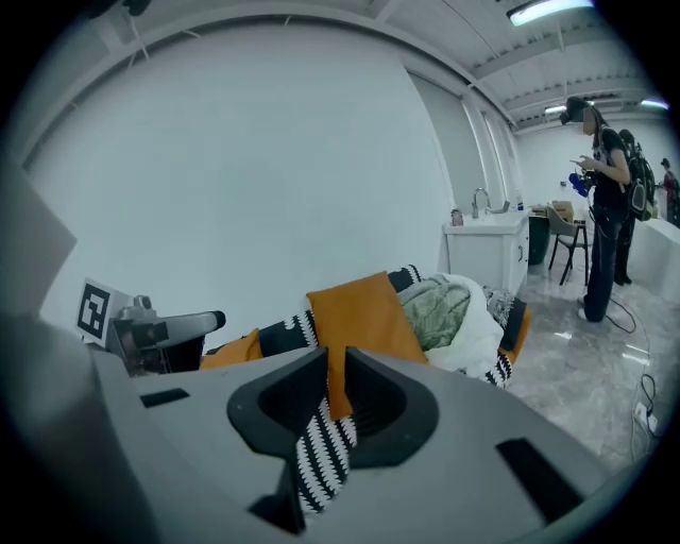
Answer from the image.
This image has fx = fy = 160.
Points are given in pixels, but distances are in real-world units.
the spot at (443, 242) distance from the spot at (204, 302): 152.1 cm
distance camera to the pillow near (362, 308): 62.8 cm
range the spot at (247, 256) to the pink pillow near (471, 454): pink pillow not visible
